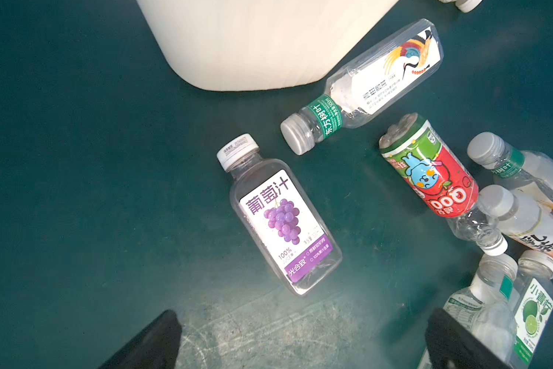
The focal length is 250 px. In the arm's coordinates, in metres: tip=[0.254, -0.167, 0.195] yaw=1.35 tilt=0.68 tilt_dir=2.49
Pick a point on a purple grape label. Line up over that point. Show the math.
Purple grape label: pixel (282, 217)
Spot straight below the gripper: (248, 241)
Offset right in the picture ~ 0.027 m
Offset up in the picture ~ 0.025 m
Picture right, in the arm's axes = (cos(yaw), sin(yaw)) = (cos(1.35), sin(1.35)) = (0.219, 0.976)
Picture up, in the arm's axes = (-sin(yaw), cos(yaw)) = (-0.976, 0.219)
Move = offset right * picture right + offset up * picture up = 0.027 * (0.219, 0.976) + 0.025 * (-0.976, 0.219) = (-0.018, 0.032) m
New position = tip + move = (0.254, -0.167) + (-0.018, 0.032) = (0.236, -0.135) m
Distance to move = sqrt((-0.018)**2 + 0.032**2) = 0.037 m
Lined up already (within 0.02 m)? 0.037 >= 0.02, so no
